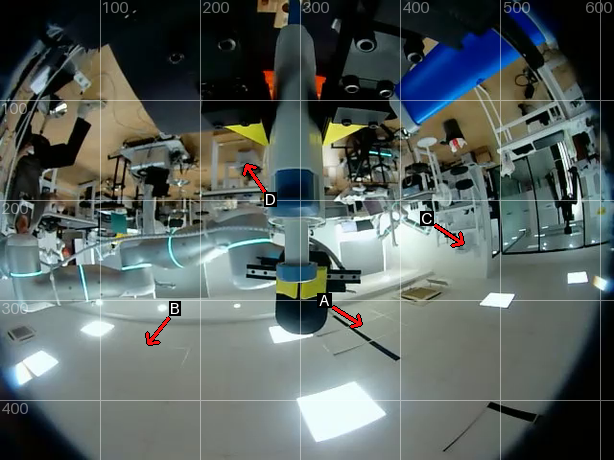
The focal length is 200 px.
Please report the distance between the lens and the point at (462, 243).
10.9 ft
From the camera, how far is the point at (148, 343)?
6.7 ft
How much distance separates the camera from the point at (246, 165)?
7.8 ft
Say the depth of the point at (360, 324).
9.1 ft
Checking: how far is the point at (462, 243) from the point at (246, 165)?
14.7 ft
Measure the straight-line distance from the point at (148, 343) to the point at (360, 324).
11.0 ft
